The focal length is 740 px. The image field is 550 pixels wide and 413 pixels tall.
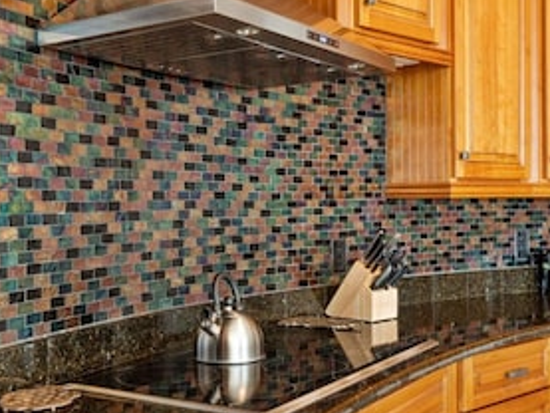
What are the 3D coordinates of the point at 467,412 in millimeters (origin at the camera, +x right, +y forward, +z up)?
(555, 2180, -595)

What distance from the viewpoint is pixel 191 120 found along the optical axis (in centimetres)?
214

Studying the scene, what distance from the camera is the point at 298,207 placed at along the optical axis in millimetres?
2528

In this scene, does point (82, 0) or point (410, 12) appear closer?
point (82, 0)

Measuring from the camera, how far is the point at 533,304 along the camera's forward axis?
9.49 ft

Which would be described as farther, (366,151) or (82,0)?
(366,151)

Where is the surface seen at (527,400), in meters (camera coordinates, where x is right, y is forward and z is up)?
(0.80, 2.40, -0.61)

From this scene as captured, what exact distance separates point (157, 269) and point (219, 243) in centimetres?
27

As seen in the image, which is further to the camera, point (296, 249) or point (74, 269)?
point (296, 249)

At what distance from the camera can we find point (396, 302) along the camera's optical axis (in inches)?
98.7

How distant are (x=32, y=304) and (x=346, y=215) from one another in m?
1.35

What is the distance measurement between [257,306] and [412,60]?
976 mm

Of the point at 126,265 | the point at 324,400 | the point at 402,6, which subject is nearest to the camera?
the point at 324,400

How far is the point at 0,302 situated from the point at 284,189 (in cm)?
114

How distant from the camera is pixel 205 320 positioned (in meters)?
1.89

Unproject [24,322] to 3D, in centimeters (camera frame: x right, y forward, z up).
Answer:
(-55, 162, -26)

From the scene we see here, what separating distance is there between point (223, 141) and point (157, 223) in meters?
0.37

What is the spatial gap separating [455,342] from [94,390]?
1.08 m

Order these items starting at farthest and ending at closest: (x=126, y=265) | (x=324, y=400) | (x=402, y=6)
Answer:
(x=402, y=6) → (x=126, y=265) → (x=324, y=400)

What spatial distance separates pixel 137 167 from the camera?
196 centimetres

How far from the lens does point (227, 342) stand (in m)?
1.82

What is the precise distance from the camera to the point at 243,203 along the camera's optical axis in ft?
7.60

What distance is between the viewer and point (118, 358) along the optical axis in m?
1.85
